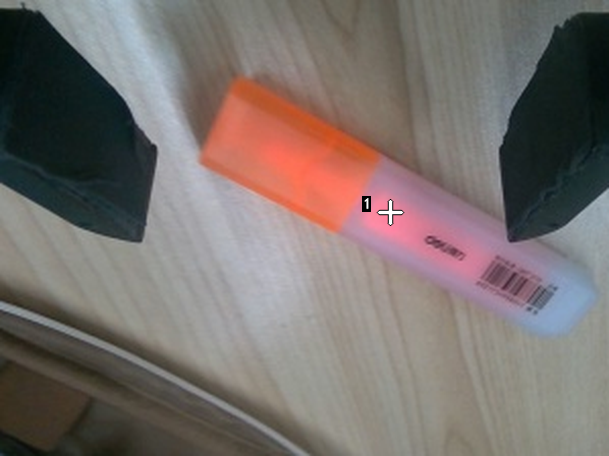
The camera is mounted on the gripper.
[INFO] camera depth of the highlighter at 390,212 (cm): 11.7
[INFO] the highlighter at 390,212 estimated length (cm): 12.2
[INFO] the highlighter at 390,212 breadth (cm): 2.4
